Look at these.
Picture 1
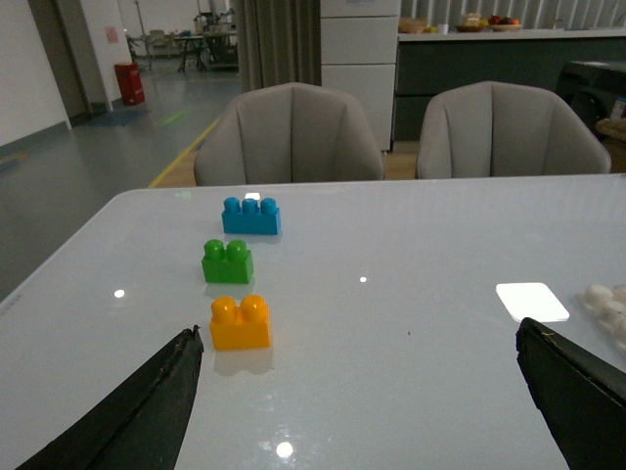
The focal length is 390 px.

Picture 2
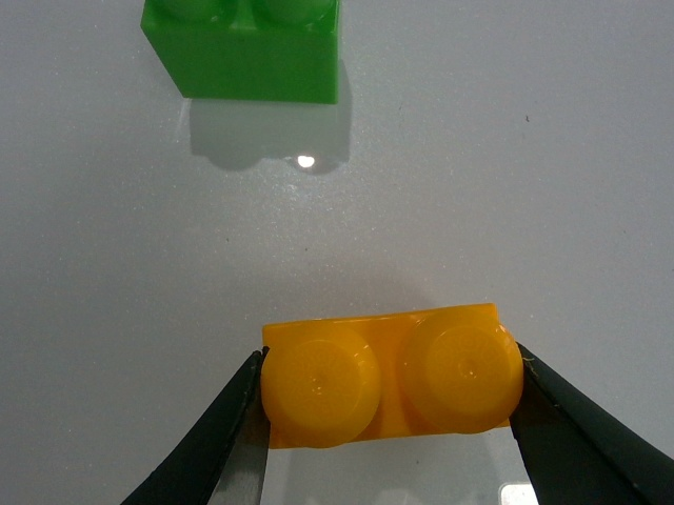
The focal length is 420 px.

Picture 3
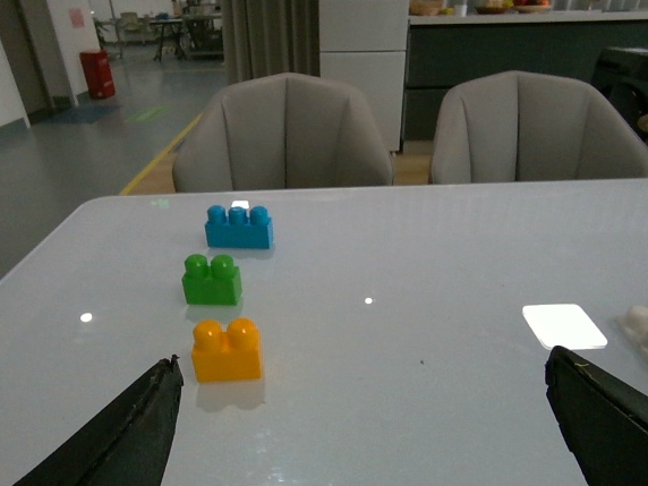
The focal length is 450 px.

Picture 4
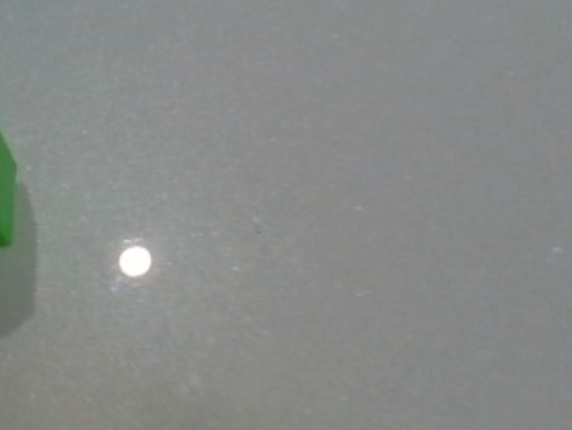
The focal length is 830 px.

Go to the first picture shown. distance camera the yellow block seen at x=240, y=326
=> 42.3 cm
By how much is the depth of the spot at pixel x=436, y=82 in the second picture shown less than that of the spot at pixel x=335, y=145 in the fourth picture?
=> 10.3 cm
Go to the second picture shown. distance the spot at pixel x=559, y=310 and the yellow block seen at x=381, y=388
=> 9.0 cm
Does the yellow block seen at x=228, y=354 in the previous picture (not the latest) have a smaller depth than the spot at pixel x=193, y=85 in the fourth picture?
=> no
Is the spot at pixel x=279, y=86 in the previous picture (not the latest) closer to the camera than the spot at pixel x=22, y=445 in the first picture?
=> no
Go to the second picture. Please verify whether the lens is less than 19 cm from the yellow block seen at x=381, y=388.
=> yes
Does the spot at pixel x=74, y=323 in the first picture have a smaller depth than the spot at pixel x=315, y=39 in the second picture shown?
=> no
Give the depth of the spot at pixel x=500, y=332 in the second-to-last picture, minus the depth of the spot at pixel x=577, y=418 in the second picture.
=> 42.5 cm
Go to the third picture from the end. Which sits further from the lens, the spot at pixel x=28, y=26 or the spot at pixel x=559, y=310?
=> the spot at pixel x=28, y=26
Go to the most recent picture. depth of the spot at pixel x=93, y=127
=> 27.8 cm
